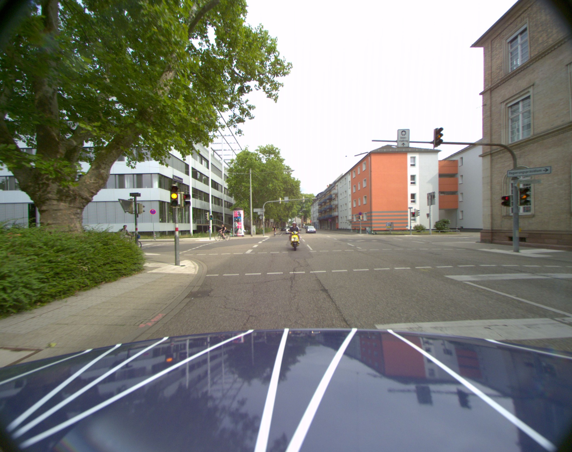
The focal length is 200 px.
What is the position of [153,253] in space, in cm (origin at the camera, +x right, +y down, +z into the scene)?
(-879, 163, 1317)

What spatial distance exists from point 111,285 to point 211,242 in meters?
15.4

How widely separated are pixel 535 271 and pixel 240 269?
32.0 ft

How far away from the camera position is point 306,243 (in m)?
16.9

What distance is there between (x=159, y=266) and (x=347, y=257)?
8.37 meters

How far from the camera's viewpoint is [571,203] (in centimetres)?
940

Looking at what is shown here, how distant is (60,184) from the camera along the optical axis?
491cm

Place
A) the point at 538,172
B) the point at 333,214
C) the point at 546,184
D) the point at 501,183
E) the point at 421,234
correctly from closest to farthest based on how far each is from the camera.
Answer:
the point at 538,172 → the point at 546,184 → the point at 501,183 → the point at 421,234 → the point at 333,214

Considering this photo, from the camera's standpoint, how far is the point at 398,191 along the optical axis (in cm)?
3002

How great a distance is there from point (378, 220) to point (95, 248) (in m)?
31.2

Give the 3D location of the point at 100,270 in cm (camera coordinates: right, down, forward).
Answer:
(-471, 106, 506)

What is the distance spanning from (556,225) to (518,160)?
4064 millimetres

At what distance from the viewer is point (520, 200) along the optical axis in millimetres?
9589

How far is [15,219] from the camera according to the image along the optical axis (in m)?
27.8

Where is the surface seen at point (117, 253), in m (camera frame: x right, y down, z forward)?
(-4.66, 0.71, 5.52)

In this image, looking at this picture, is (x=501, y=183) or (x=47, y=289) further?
(x=501, y=183)

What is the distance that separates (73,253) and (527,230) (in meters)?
19.4

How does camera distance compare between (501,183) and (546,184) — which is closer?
(546,184)

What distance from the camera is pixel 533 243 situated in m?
10.8

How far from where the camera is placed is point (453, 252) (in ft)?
34.7

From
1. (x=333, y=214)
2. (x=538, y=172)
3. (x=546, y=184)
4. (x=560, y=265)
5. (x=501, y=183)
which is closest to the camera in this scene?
(x=560, y=265)

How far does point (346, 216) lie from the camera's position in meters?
44.2

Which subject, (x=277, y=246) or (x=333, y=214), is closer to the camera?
(x=277, y=246)
